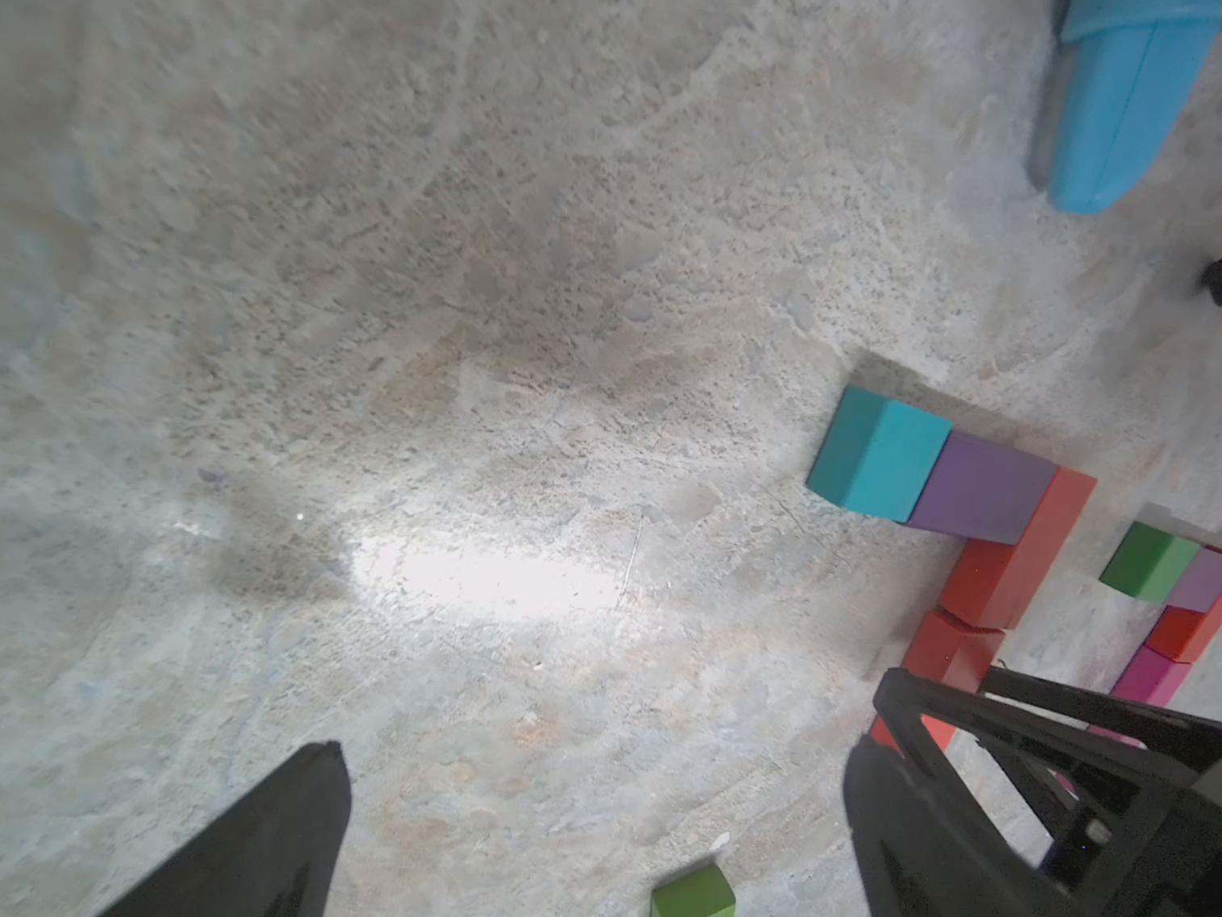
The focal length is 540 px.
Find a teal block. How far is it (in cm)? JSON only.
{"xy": [880, 460], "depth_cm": 14.4}
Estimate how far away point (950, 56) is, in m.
0.13
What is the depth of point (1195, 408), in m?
0.23
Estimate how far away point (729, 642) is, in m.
0.17
